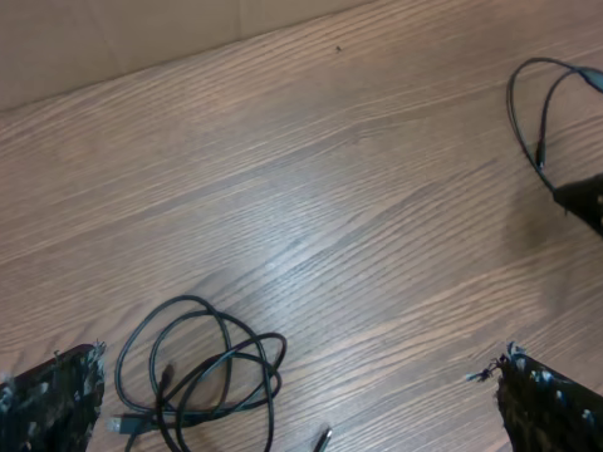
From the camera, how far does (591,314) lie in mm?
470

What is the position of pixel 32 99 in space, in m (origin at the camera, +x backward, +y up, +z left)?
(-0.455, 0.141, 0.301)

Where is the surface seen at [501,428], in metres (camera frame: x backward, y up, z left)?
(-0.430, -0.217, -0.214)

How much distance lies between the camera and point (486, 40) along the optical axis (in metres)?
0.543

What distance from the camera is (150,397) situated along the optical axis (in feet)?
1.317

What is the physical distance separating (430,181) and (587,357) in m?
0.269

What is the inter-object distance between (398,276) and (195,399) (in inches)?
9.81

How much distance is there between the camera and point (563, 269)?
0.479m

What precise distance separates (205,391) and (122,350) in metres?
0.092

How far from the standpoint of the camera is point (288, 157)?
1.558 feet

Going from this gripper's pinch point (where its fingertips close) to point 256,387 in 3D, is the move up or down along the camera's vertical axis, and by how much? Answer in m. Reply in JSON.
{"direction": "down", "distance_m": 0.130}

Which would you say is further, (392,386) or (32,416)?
(392,386)

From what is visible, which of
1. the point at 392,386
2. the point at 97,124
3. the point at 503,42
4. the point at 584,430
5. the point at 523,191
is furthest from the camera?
the point at 503,42

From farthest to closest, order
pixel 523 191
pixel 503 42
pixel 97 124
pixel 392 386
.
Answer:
pixel 503 42 > pixel 523 191 > pixel 97 124 > pixel 392 386

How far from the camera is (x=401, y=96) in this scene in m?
0.509

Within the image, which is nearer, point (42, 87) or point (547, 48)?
point (42, 87)

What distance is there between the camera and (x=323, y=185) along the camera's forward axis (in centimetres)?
47.1

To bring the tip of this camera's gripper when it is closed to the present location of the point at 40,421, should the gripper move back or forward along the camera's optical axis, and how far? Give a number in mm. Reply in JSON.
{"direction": "back", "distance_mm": 20}

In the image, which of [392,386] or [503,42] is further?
[503,42]

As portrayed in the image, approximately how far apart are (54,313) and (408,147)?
0.429 m

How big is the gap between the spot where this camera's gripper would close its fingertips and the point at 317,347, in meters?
0.347

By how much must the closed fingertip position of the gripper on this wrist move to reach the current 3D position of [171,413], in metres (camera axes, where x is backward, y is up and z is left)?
(-0.296, -0.147, 0.125)

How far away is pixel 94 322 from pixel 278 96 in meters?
0.321

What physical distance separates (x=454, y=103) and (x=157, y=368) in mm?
463

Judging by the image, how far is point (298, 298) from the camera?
439mm

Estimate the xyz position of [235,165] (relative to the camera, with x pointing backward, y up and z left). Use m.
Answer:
(-0.466, 0.069, 0.075)

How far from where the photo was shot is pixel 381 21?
1.745 ft
